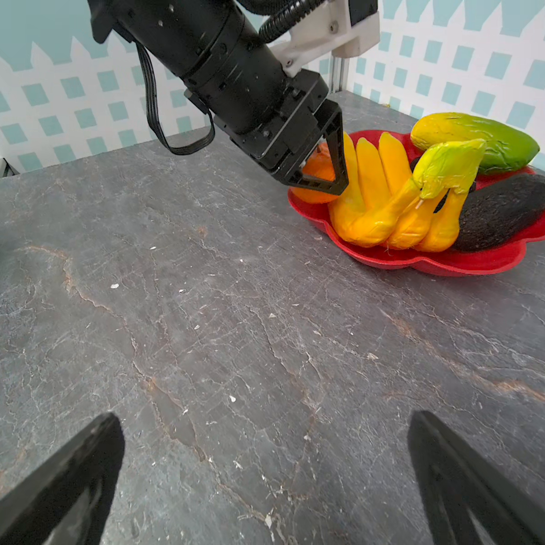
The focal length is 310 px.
### How would the gripper need to translate, in its own coordinates, for its tips to touch the yellow-green fruit?
Options: right 0.25 m / up 0.04 m / forward 0.26 m | left 0.25 m / up 0.04 m / forward 0.26 m | left 0.25 m / down 0.04 m / forward 0.26 m | right 0.25 m / down 0.04 m / forward 0.26 m
right 0.25 m / up 0.04 m / forward 0.26 m

### How far is it, along the gripper's heading, from the fingertips to the red fruit bowl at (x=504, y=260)?
Options: 0.16 m | 0.07 m
0.16 m

### Camera view: the red fruit bowl left or right of the gripper?
Options: right | left
right

